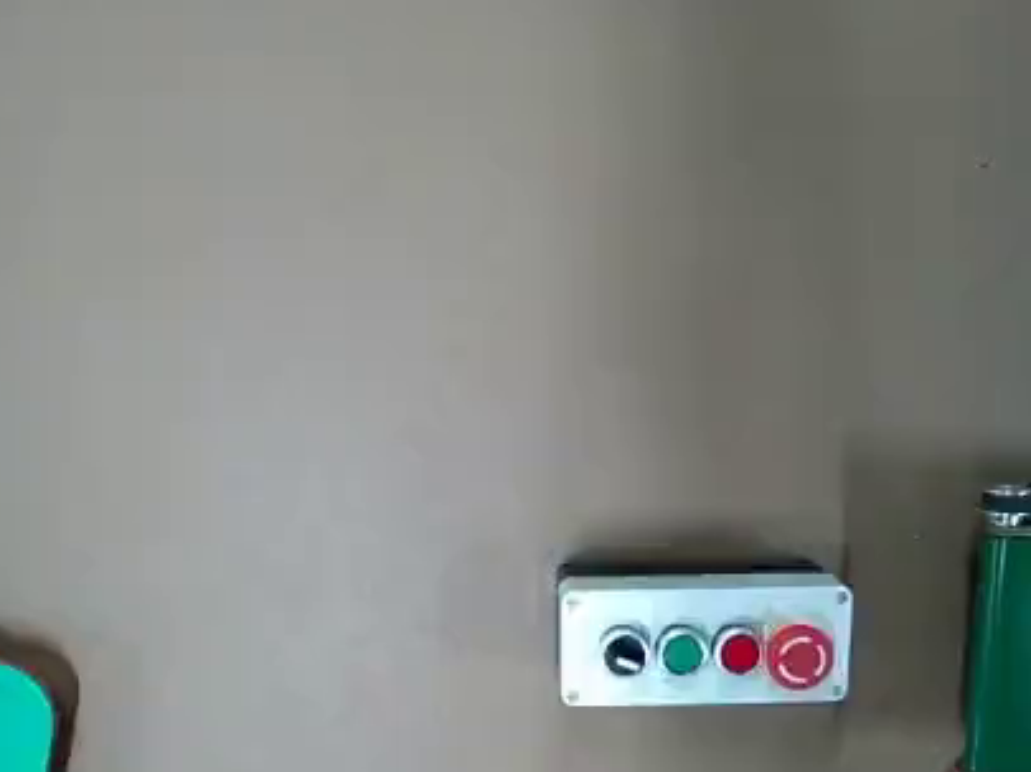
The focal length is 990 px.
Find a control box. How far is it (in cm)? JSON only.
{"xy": [730, 636], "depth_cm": 56.8}
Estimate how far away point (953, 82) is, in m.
0.581
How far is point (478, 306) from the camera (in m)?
0.608
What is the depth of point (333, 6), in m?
0.575
